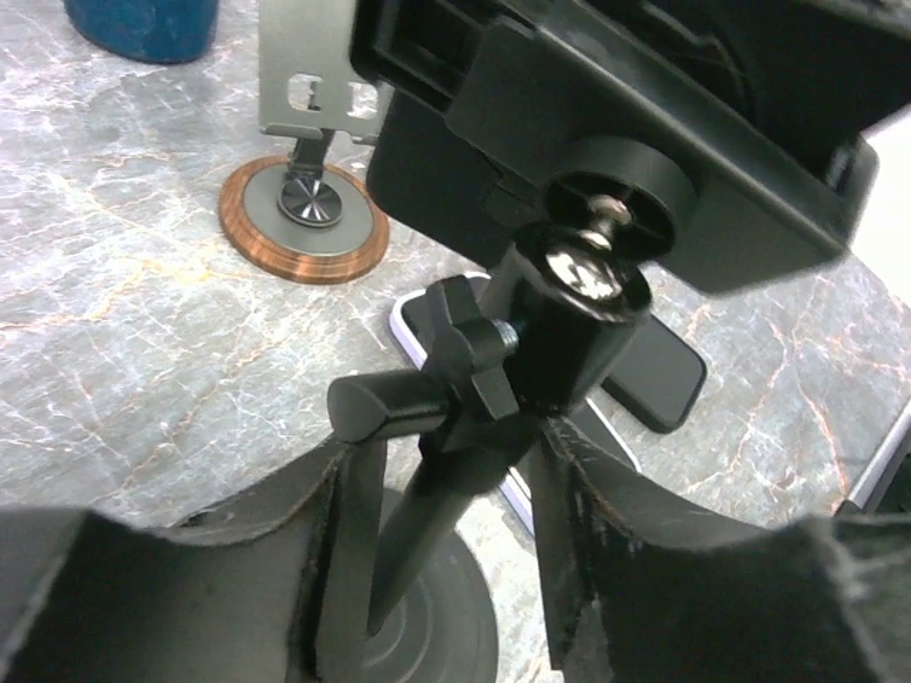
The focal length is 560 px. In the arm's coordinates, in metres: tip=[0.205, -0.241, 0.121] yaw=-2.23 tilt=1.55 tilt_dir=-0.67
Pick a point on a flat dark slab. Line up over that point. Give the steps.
Flat dark slab: pixel (658, 380)
Where the gripper would land: (457, 412)
Gap right in the picture ≈ 0.170 m
Gap up in the picture ≈ 0.115 m
Picture right, in the arm's axes = (cos(yaw), sin(yaw)) = (cos(-2.23), sin(-2.23)) = (-0.612, -0.790)
Picture up, in the arm's axes = (-sin(yaw), cos(yaw)) = (0.790, -0.612)
Move = gap right * picture right + gap up * picture up = 0.170 * (-0.612, -0.790) + 0.115 * (0.790, -0.612) = (-0.013, -0.205) m
Target = tip + move = (0.205, -0.241) + (-0.013, -0.205) = (0.192, -0.446) m
Length of the move = sqrt((-0.013)^2 + (-0.205)^2) = 0.205 m
Already lined up (within 0.02 m)? 0.205 >= 0.02, so no
